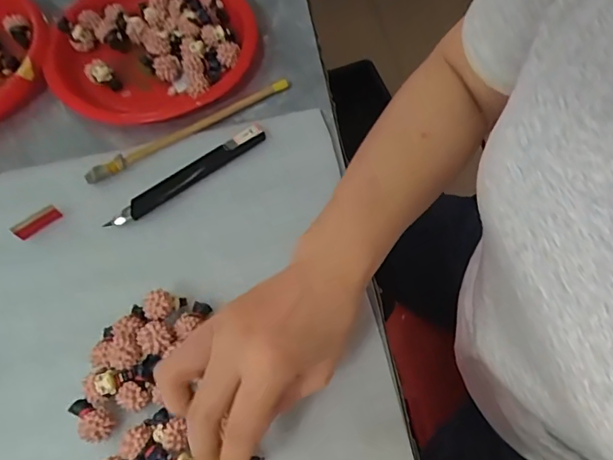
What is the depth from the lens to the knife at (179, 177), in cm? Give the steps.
Edges: (106, 227), (262, 129)
True span parallel to the image plane: about 14.5 cm
Span in pixels = sqrt((262 - 106)^2 + (227 - 129)^2) = 184 px
Focal length: about 470 px
Distance = focal length * true span / span in pixels = 470 * 14.5 / 184 = 37.0 cm
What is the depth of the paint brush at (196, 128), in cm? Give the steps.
Edges: (85, 180), (286, 79)
True span parallel to the image plane: about 18.8 cm
Span in pixels = sqrt((286 - 85)^2 + (180 - 79)^2) = 225 px
Distance = focal length * true span / span in pixels = 470 * 18.8 / 225 = 39.3 cm
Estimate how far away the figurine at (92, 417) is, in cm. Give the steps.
Edges: (83, 398), (103, 440)
True span parallel to the image plane: about 2.9 cm
Span in pixels = sqrt((103 - 83)^2 + (440 - 398)^2) = 47 px
Distance = focal length * true span / span in pixels = 470 * 2.9 / 47 = 29.0 cm
